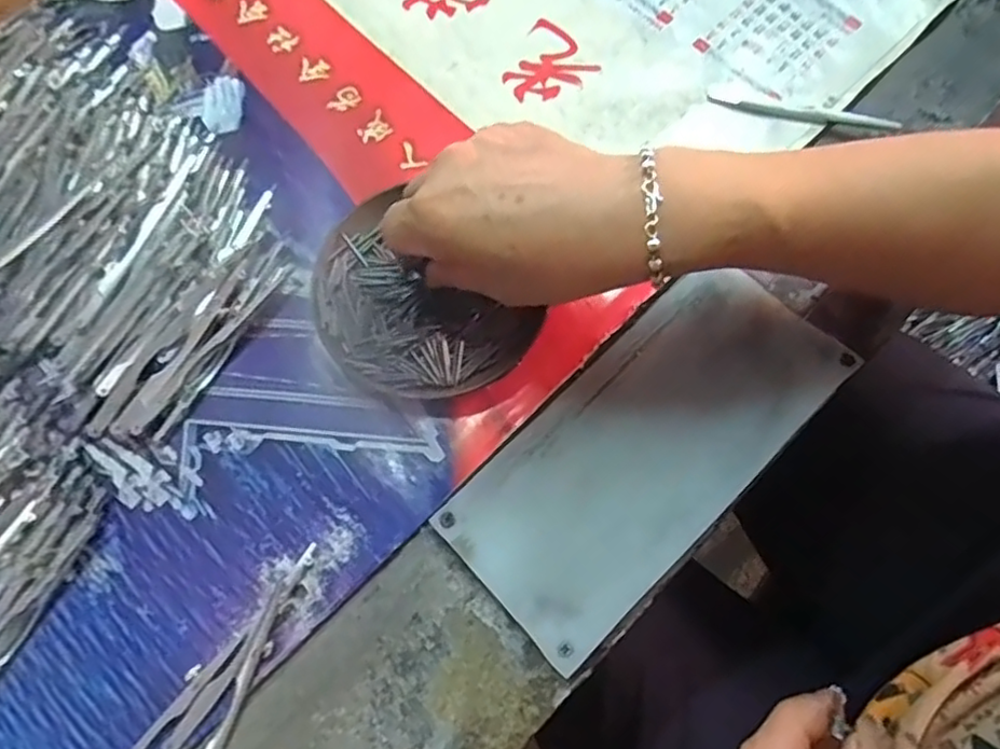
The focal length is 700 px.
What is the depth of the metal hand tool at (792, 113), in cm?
37.8
